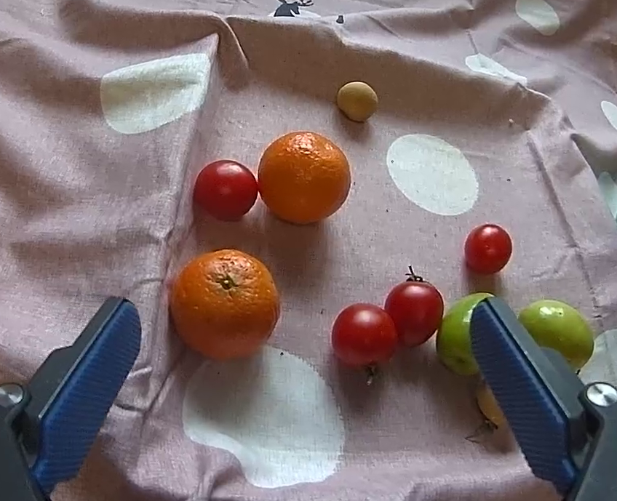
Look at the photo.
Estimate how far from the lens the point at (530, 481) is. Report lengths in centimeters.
14.6 cm
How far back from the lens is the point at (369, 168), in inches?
10.5 in
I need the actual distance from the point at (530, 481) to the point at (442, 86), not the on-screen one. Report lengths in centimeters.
26.6 cm
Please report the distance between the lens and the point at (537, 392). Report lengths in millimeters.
78 mm
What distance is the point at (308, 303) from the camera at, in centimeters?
20.8 cm
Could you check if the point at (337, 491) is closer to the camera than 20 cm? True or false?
true
